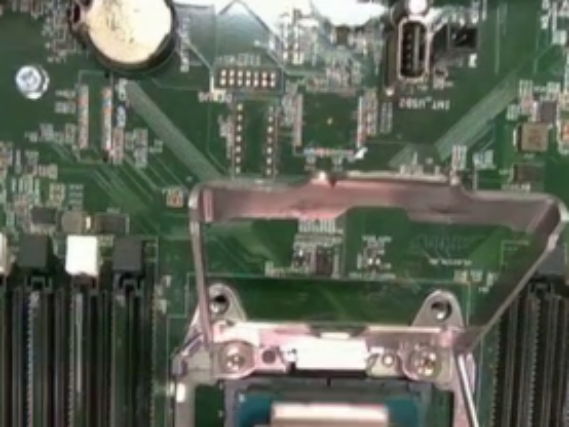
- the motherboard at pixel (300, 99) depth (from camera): 154 mm
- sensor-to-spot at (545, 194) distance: 159 mm
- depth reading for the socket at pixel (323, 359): 150 mm
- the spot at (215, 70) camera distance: 153 mm
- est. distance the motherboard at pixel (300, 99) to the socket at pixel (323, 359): 65 mm
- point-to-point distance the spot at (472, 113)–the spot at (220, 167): 65 mm
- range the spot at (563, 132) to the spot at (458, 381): 69 mm
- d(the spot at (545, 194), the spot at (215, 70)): 90 mm
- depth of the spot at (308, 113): 154 mm
